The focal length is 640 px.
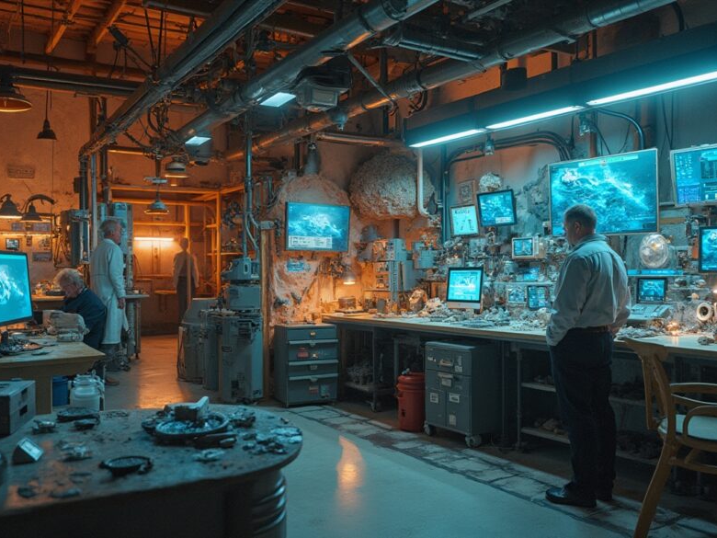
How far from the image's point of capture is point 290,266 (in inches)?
296

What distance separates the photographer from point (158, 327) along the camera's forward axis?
1306cm

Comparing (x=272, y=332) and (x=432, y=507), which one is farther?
(x=272, y=332)

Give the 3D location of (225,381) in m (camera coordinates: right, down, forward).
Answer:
(-1.44, 1.22, 6.96)

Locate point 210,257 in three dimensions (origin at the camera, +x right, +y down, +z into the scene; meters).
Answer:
(-3.00, -0.22, 12.94)

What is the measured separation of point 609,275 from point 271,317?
14.2 ft

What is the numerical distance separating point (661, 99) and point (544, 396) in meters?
2.64

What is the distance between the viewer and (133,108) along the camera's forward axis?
6.39 metres

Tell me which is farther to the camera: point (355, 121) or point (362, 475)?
point (355, 121)

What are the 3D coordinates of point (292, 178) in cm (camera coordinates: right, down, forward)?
(-77, -105, 753)

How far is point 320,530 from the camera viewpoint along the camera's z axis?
140 inches

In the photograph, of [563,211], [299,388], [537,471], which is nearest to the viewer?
[537,471]

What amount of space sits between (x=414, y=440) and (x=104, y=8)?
22.7ft

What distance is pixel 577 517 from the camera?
376cm

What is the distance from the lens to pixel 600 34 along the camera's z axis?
5501 millimetres

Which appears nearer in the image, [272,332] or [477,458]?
[477,458]

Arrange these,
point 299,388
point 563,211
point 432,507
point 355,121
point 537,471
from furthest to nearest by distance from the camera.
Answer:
point 355,121
point 299,388
point 563,211
point 537,471
point 432,507

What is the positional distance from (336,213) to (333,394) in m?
2.12

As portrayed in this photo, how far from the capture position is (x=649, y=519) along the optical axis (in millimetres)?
3272

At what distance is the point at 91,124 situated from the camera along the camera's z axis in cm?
1008

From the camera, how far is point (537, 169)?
626 cm

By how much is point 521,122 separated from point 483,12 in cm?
110

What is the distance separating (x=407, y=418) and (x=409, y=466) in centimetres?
113
